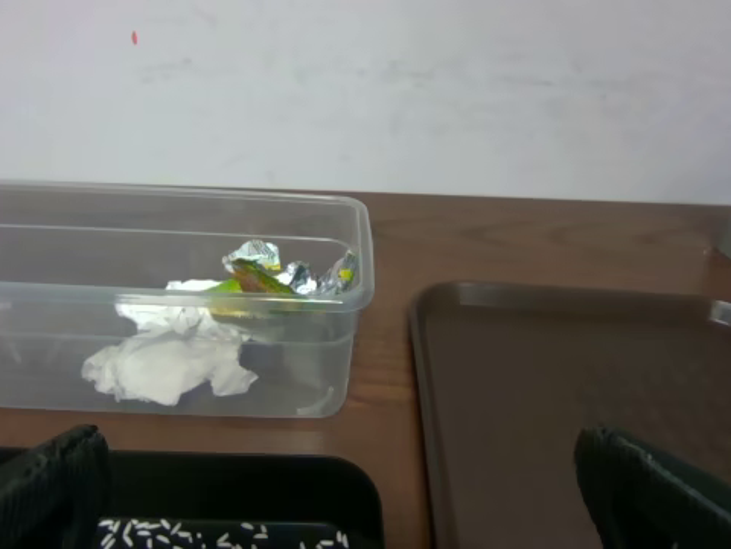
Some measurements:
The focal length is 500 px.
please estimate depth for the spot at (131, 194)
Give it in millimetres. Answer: 343
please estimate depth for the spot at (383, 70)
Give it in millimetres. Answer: 540
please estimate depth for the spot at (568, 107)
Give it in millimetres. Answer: 575
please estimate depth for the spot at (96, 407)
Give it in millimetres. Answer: 297
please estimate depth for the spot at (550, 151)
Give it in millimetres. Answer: 601
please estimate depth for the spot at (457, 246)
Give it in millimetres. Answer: 515
